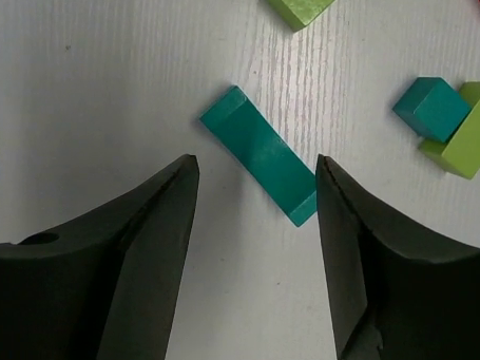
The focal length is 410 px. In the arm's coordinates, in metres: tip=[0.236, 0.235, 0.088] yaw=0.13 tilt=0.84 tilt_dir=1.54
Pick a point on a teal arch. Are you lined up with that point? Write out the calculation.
Teal arch: pixel (257, 154)
Where the gripper would land if lowered vertically: (238, 145)
Gap right in the picture ≈ 0.010 m
Gap up in the picture ≈ -0.005 m
Picture right, in the arm's axes = (cos(yaw), sin(yaw)) = (cos(0.13), sin(0.13)) = (0.992, 0.130)
Picture up, in the arm's axes = (-sin(yaw), cos(yaw)) = (-0.130, 0.992)
Move = gap right * picture right + gap up * picture up = 0.010 * (0.992, 0.130) + (-0.005) * (-0.130, 0.992) = (0.011, -0.004) m
Target = tip + move = (0.236, 0.235) + (0.011, -0.004) = (0.247, 0.231) m
Distance to move = sqrt(0.011^2 + (-0.004)^2) = 0.012 m
Lined up (within 0.02 m)? 0.012 < 0.02, so yes
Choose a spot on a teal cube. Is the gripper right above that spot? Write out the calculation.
Teal cube: pixel (432, 108)
Where the gripper would land if lowered vertically: (238, 145)
Gap right in the picture ≈ 0.100 m
Gap up in the picture ≈ 0.020 m
Picture right, in the arm's axes = (cos(yaw), sin(yaw)) = (cos(0.13), sin(0.13)) = (0.992, 0.130)
Picture up, in the arm's axes = (-sin(yaw), cos(yaw)) = (-0.130, 0.992)
Move = gap right * picture right + gap up * picture up = 0.100 * (0.992, 0.130) + 0.020 * (-0.130, 0.992) = (0.097, 0.033) m
Target = tip + move = (0.236, 0.235) + (0.097, 0.033) = (0.333, 0.268) m
Distance to move = sqrt(0.097^2 + 0.033^2) = 0.102 m
Lined up (within 0.02 m)? 0.102 >= 0.02, so no
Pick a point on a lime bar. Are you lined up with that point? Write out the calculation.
Lime bar: pixel (474, 129)
Where the gripper would land if lowered vertically: (238, 145)
Gap right in the picture ≈ 0.125 m
Gap up in the picture ≈ 0.009 m
Picture right, in the arm's axes = (cos(yaw), sin(yaw)) = (cos(0.13), sin(0.13)) = (0.992, 0.130)
Picture up, in the arm's axes = (-sin(yaw), cos(yaw)) = (-0.130, 0.992)
Move = gap right * picture right + gap up * picture up = 0.125 * (0.992, 0.130) + 0.009 * (-0.130, 0.992) = (0.123, 0.025) m
Target = tip + move = (0.236, 0.235) + (0.123, 0.025) = (0.359, 0.260) m
Distance to move = sqrt(0.123^2 + 0.025^2) = 0.126 m
Lined up (within 0.02 m)? 0.126 >= 0.02, so no
